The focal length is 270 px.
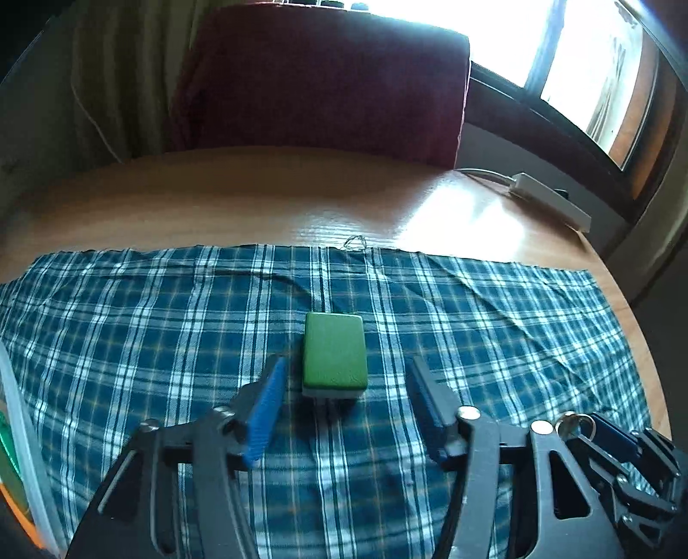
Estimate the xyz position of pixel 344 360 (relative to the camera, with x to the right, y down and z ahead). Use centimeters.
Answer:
(0.0, 3.0, 11.1)

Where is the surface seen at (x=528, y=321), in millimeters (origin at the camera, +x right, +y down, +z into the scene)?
(150, 24, 177)

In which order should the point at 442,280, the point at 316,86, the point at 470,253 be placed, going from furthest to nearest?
the point at 316,86
the point at 470,253
the point at 442,280

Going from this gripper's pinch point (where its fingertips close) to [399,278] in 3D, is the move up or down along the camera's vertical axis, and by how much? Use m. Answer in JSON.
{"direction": "up", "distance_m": 0.043}

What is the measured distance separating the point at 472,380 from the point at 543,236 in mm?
288

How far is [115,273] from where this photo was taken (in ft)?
0.452

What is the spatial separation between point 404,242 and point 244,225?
12.7 centimetres

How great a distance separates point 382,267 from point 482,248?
120 mm

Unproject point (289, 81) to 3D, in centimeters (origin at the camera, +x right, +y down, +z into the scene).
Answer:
(-7.7, -29.8, 28.5)

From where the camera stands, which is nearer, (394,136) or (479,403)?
(479,403)

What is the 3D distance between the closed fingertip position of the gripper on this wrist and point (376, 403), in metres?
0.027

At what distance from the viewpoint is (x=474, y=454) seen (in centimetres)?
5.5

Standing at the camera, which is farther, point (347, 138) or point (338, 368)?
point (347, 138)

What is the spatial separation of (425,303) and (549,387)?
0.115m

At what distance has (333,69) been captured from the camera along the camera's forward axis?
0.273m

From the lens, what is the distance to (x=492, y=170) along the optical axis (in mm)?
556

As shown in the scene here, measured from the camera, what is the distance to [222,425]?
0.066 metres

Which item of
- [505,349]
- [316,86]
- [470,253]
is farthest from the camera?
[316,86]

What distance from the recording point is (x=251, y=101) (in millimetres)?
303

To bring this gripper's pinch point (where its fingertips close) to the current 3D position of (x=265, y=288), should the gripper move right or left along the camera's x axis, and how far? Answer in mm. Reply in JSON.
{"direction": "left", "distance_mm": 47}

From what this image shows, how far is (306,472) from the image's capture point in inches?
3.74

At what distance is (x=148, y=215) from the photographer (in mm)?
185

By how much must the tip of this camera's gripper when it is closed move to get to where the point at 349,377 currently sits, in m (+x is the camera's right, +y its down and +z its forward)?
(0.003, 0.001, -0.024)

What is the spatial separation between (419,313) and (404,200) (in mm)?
146

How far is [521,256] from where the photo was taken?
24.0cm

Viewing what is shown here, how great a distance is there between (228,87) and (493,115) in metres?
0.571

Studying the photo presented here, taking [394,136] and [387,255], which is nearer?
[387,255]
